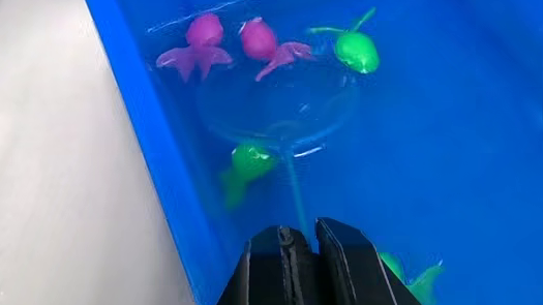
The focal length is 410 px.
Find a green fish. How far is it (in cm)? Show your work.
Location: (252, 161)
Endpoints: (224, 189), (263, 148)
Apparent size = √((263 - 224)² + (189 - 148)²) = 57 px
Actual size ≈ 2.5 cm
Depth = focal length × actual size / apparent size = 410 × 2.5 / 57 = 18.0 cm
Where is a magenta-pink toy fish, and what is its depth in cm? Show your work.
Location: (205, 34)
Endpoints: (180, 74), (223, 31)
Apparent size = √((223 - 180)² + (74 - 31)²) = 61 px
Actual size ≈ 3.0 cm
Depth = focal length × actual size / apparent size = 410 × 3.0 / 61 = 20.2 cm
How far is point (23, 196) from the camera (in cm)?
21.6
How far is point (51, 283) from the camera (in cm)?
19.5
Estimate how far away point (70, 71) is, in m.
0.25
